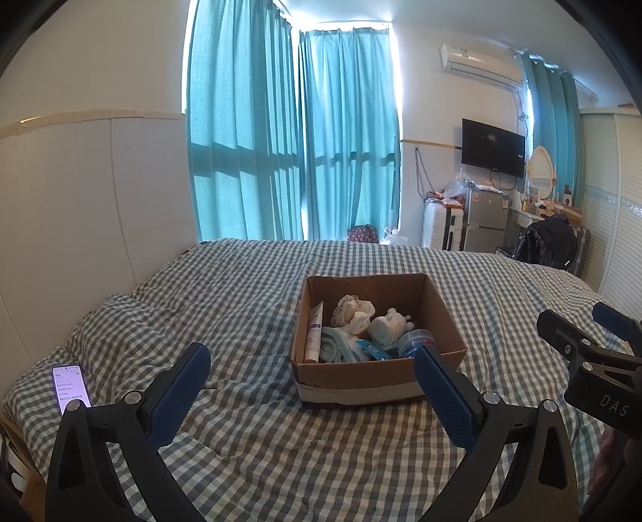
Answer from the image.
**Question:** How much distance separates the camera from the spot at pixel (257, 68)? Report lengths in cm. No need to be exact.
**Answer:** 109 centimetres

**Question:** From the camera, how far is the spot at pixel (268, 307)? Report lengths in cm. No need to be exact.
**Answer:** 49 centimetres

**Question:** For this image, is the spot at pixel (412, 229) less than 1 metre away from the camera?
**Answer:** No

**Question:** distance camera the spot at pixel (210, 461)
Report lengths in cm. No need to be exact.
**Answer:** 21 centimetres

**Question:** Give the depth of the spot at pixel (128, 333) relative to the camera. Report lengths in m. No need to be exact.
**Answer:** 0.36 metres

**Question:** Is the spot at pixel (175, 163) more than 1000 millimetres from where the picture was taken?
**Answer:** No

